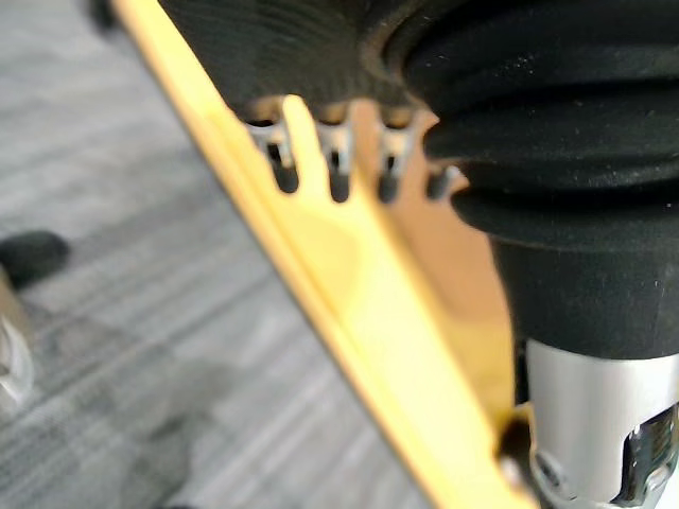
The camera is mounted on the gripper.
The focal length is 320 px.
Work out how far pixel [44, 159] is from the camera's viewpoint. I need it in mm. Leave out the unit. 430
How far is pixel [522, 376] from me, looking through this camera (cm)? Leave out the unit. 9.7
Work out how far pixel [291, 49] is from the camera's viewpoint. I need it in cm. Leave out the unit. 8.3
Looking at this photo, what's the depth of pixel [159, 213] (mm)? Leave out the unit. 495
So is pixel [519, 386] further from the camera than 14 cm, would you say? no
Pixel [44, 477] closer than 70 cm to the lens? yes
